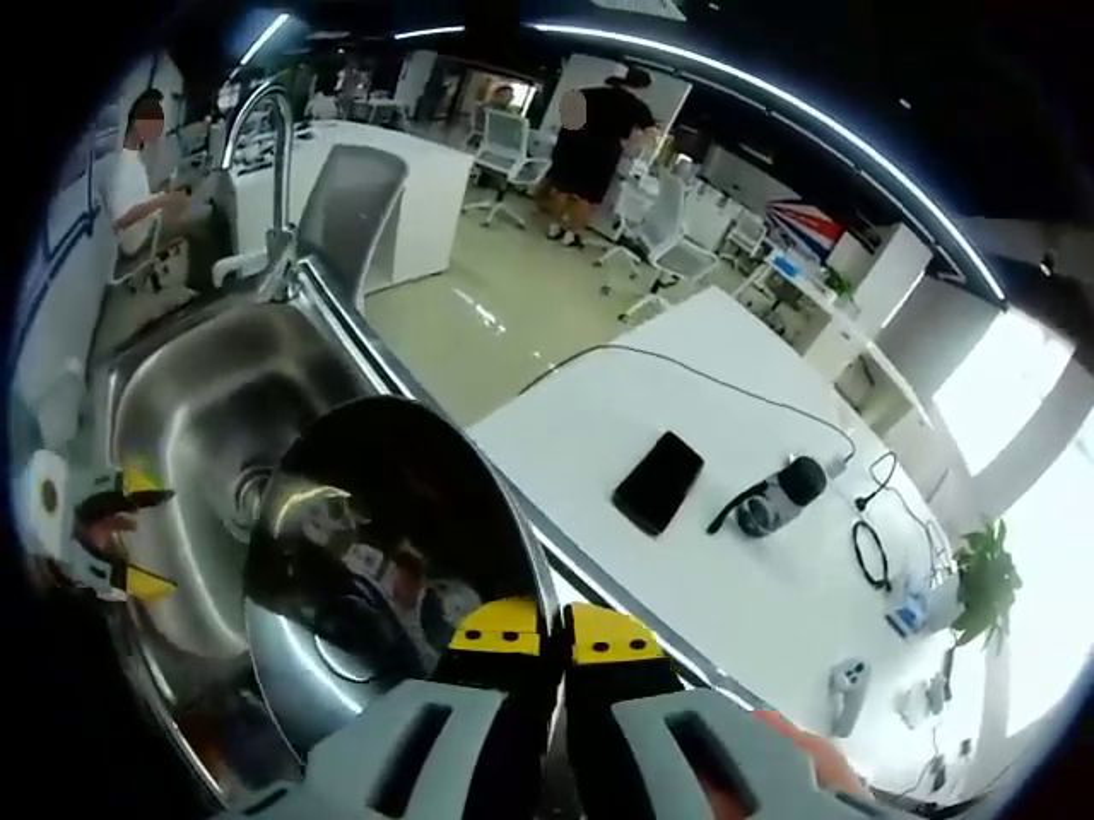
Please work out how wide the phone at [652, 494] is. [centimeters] around 7.4 cm
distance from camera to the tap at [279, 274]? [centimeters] around 32.7 cm
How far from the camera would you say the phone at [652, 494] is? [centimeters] around 42.8 cm
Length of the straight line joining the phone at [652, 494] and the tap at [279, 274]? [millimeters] around 554 mm
